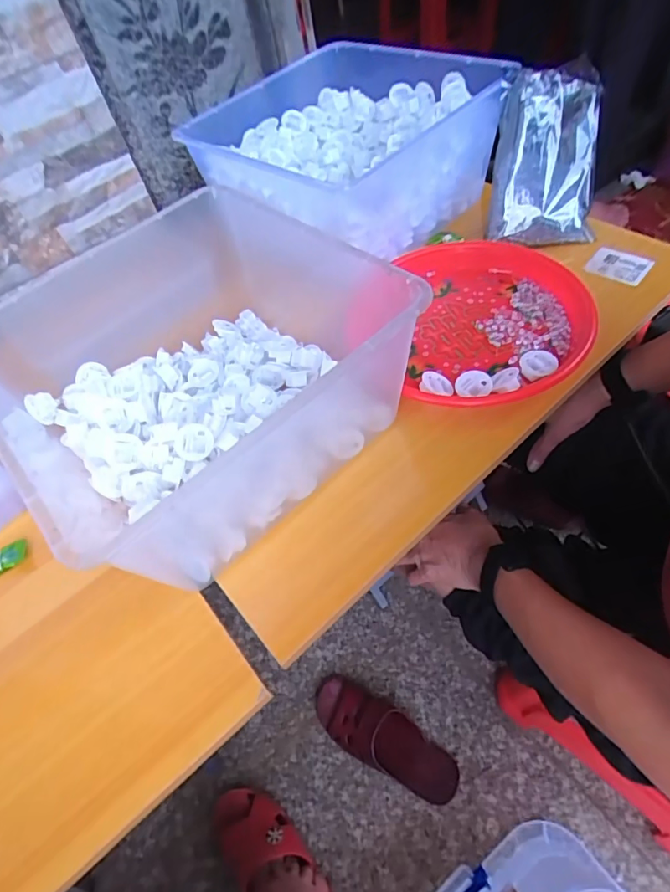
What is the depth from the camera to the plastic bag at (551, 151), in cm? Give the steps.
Edge pixels: (551, 68), (538, 245)
Physical size across the view ≈ 19.8 cm
Size in pixels = √((551 − 538)² + (245 − 68)²) = 177 px
Focal length ≈ 490 px
Depth = focal length × physical size ÷ size in pixels = 490 × 19.8 ÷ 177 = 54.8 cm
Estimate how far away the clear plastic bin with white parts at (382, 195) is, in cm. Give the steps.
Edge pixels: (173, 136), (496, 136)
Physical size across the view ≈ 40.7 cm
Size in pixels = 496 − 173 = 323 px
Depth = focal length × physical size ÷ size in pixels = 490 × 40.7 ÷ 323 = 61.7 cm
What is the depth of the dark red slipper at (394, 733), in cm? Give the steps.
Edge pixels: (315, 693), (458, 784)
Physical size across the view ≈ 25.2 cm
Size in pixels = √((458 − 315)² + (784 − 693)²) = 169 px
Depth = focal length × physical size ÷ size in pixels = 490 × 25.2 ÷ 169 = 73.1 cm
